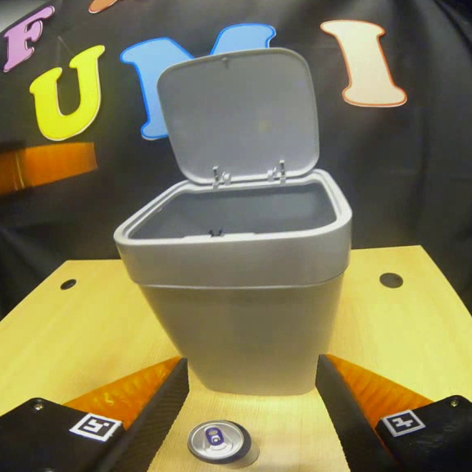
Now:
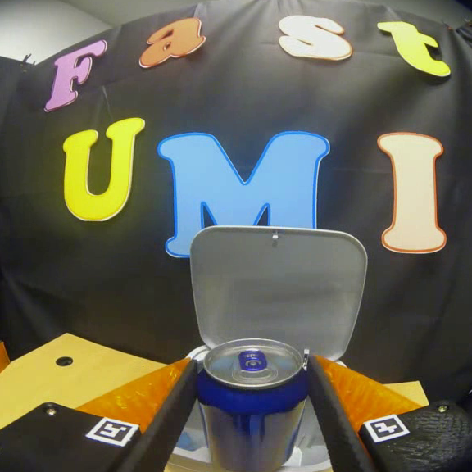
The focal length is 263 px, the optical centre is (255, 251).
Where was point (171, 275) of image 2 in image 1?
[154, 159]
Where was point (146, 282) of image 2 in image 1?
[129, 177]
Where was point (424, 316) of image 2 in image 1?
[404, 171]
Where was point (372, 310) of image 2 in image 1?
[349, 165]
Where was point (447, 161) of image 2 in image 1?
[390, 40]
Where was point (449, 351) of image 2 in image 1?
[440, 212]
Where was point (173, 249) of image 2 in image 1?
[149, 133]
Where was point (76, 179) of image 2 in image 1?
[47, 109]
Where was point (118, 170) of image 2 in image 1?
[86, 88]
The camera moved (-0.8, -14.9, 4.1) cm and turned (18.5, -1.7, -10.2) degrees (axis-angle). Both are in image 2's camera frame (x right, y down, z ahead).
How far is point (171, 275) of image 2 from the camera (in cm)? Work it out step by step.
In image 1: (154, 159)
Lens distortion: too large to triangulate
Estimated depth ≈ 57.6 cm
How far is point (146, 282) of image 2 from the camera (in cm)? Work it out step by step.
In image 1: (129, 177)
Lens distortion: too large to triangulate
Estimated depth ≈ 59.0 cm
